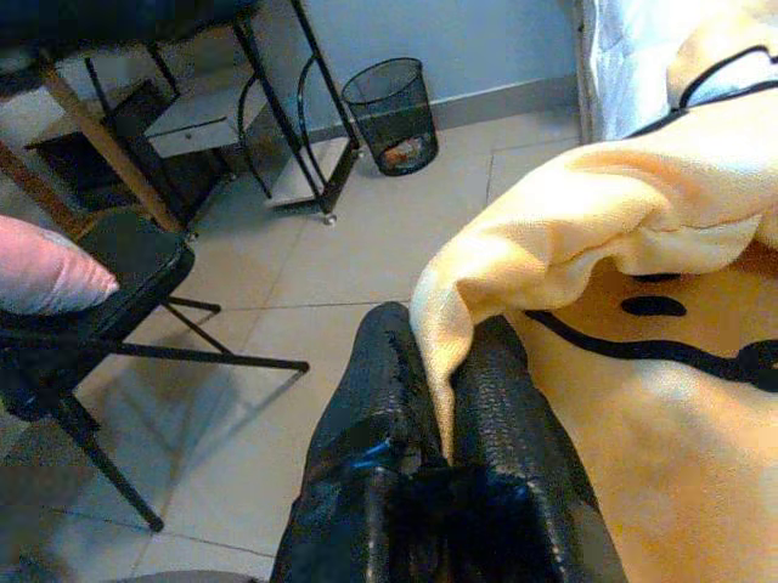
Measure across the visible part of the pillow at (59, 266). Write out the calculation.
Actual size ≈ 13.1 cm
Endpoints: (59, 235), (59, 312)
Apparent size = 312 - 235 = 77 px
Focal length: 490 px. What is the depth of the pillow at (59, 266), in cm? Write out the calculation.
Depth = focal length × actual size / apparent size = 490 × 13.1 / 77 = 83.4 cm
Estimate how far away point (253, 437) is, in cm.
95.4
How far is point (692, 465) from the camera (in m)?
0.087
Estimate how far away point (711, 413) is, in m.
0.090
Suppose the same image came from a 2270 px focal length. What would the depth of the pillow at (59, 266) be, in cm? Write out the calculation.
Depth = focal length × actual size / apparent size = 2270 × 13.1 / 77 = 386.2 cm
